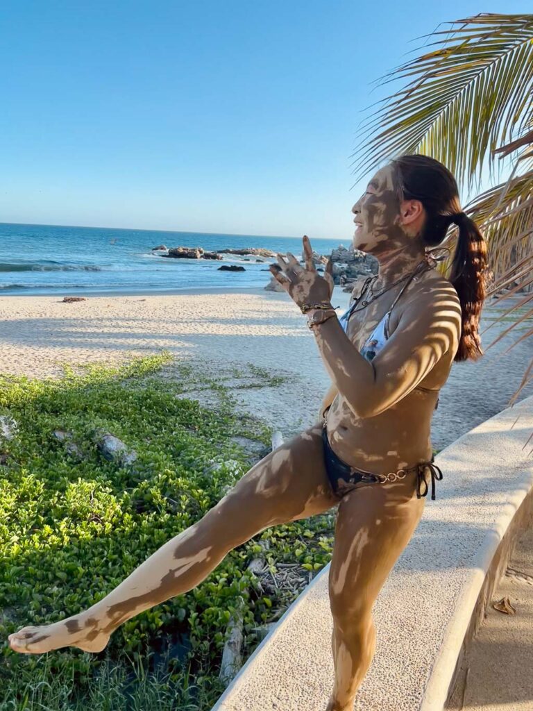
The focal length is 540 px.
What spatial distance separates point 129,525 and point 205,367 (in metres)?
5.78

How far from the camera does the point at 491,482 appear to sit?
3.76m

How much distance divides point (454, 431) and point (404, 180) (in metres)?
5.50

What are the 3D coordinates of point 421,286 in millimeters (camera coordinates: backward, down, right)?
(-1552, -199, 447)

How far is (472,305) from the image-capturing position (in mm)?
1690

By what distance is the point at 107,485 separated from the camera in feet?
14.8

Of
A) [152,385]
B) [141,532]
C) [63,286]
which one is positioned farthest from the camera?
[63,286]

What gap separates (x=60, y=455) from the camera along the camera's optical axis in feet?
16.7

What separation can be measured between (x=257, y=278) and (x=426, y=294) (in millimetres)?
37244

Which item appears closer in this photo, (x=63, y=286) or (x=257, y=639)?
(x=257, y=639)

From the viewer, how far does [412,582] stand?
2662 millimetres

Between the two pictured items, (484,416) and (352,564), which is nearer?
(352,564)

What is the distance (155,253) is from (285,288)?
217 feet

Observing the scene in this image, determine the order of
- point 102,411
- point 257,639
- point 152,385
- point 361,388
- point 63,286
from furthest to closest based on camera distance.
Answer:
point 63,286
point 152,385
point 102,411
point 257,639
point 361,388

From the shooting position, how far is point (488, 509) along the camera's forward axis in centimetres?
336

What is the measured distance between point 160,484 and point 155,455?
60 cm

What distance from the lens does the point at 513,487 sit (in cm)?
366

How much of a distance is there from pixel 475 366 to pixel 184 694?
9.21 m

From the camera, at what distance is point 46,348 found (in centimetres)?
1077

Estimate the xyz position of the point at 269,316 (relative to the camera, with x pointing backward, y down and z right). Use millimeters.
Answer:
(-17375, -1265, 101)

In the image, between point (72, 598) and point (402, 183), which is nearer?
point (402, 183)

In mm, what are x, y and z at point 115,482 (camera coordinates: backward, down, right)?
(-4648, 1099, -1303)

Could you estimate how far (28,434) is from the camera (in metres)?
5.53
